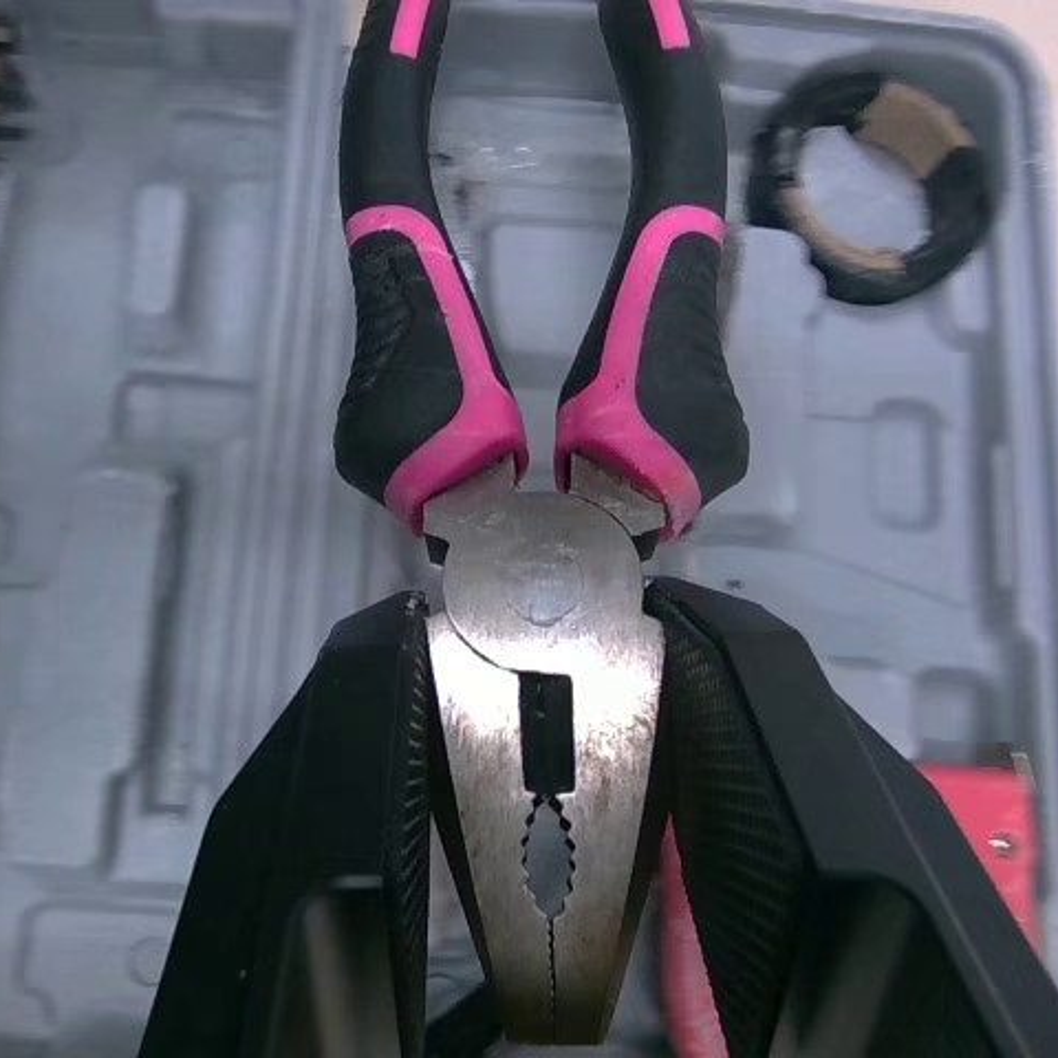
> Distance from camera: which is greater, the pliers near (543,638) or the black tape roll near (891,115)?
When the pliers near (543,638) and the black tape roll near (891,115) are compared by camera distance, the farther is the black tape roll.
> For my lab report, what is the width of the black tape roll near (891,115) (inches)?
The real width of the black tape roll near (891,115) is roughly 1.7 inches.
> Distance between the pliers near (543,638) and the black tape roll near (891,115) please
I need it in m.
Taking depth into account, the pliers near (543,638) and the black tape roll near (891,115) are 0.140 metres apart.
